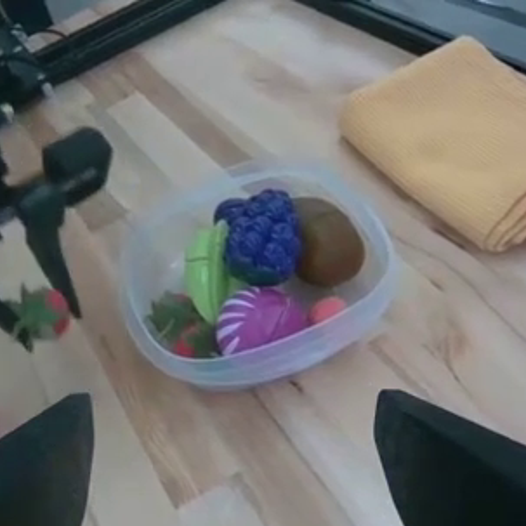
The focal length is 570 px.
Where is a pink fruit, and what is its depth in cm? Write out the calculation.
Location: (263, 315)
Endpoints: (217, 330), (295, 301)
Span in pixels = sqrt((295 - 217)^2 + (330 - 301)^2) = 83 px
True span: about 5.0 cm
Distance from the camera = focal length * true span / span in pixels = 570 * 5.0 / 83 = 34.3 cm
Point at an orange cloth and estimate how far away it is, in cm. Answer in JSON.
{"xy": [506, 155], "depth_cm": 39.2}
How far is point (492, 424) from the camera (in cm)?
31.0
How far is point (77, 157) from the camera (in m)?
0.349
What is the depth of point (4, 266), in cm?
50.4
